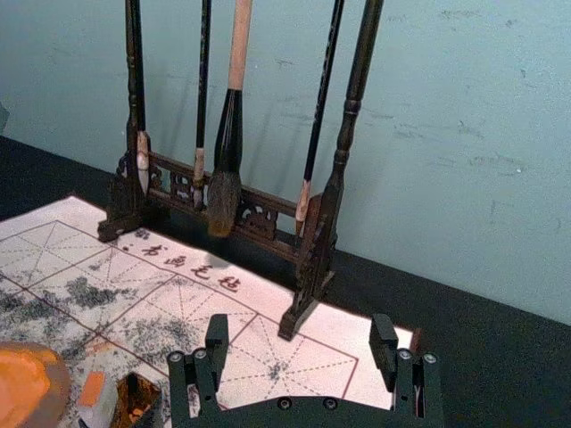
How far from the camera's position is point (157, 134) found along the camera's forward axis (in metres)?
0.535

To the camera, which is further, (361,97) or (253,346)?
(253,346)

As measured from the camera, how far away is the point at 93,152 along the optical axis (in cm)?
60.6

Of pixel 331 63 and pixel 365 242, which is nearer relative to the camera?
pixel 331 63

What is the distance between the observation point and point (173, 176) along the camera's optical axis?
389 mm

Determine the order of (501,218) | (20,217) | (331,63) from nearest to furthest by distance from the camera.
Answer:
(331,63), (501,218), (20,217)

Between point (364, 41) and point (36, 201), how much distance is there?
469 mm

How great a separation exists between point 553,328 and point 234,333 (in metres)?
0.328

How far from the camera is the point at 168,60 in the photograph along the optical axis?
1.594ft

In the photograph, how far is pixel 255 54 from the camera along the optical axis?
430mm

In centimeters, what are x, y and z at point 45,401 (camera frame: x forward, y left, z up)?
(22.1, 15.1, -11.9)

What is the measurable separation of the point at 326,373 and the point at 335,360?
0.052ft

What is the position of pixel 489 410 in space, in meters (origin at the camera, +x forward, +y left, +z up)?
(0.268, -0.158, -0.151)

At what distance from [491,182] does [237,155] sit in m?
0.262

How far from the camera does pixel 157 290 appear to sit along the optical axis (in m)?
0.346

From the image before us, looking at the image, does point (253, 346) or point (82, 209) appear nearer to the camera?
point (253, 346)

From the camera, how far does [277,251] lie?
13.52 inches

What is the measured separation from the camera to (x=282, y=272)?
0.398 meters

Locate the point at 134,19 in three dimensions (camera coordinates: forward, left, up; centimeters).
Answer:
(31.9, 13.7, 17.9)

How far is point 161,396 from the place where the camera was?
0.211 metres

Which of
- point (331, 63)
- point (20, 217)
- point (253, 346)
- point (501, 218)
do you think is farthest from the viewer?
point (20, 217)

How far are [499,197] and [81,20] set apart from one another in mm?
624

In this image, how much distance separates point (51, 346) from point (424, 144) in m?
0.396
